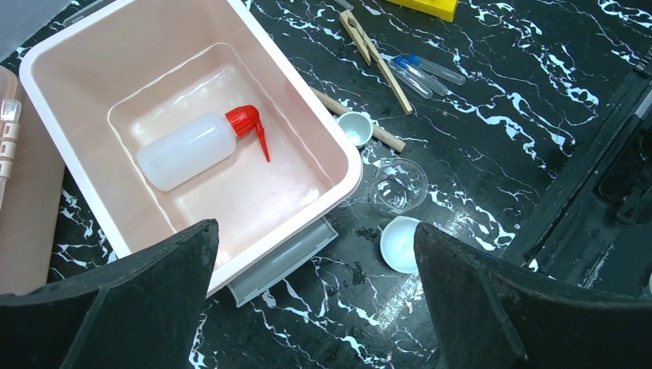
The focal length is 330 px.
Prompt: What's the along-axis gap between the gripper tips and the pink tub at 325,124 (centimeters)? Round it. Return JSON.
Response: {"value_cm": 15}

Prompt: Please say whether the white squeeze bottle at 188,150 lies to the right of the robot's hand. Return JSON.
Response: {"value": false}

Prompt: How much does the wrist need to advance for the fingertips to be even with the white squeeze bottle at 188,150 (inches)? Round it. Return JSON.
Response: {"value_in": 8}

